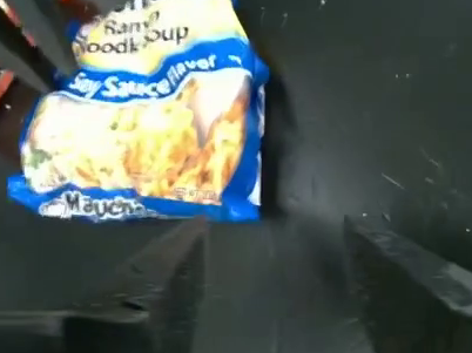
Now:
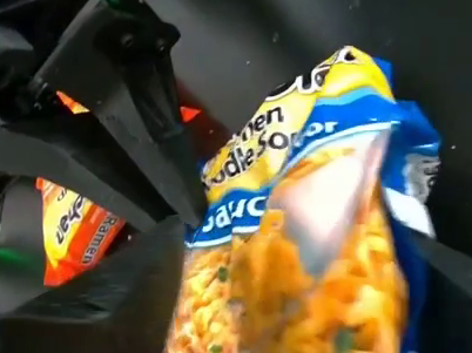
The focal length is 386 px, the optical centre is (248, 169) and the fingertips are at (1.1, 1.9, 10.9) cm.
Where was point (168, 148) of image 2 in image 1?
[44, 6]
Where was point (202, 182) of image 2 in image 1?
[76, 41]
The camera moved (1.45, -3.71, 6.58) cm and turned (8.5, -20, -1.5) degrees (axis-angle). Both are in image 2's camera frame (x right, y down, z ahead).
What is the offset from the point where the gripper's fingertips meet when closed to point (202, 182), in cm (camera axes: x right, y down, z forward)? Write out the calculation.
Same point in image 1: (76, 41)
Lens distortion: small
With the camera's turn undone = (76, 41) rotated by (-8.5, 20, 1.5) degrees = (226, 108)
Parallax in y = 108 - 182 = -74 px
Pixels from centre = 108 - 169 = -61 px
Depth = (focal length * move down - pixels from centre * move ahead) / parallax = (386 * (-3.71) - (-61) * 6.58) / (-74) = (-1432.06 - (-401.38)) / (-74) = -1030.68 / (-74) = 13.9 cm
Right of the camera = (x - centre x) * depth / focal length = (202 - 248) * 13.9 / 386 = -1.7 cm
Down from the camera = (y - centre y) * depth / focal length = (182 - 169) * 13.9 / 386 = 0.5 cm
Offset = (right, down, depth) - fingertips = (-1.7, 0.5, 13.9) - (1.1, 1.9, 10.9) = (-2.8, -1.4, 3.0) cm
Would the fingertips close on that exact spot? no
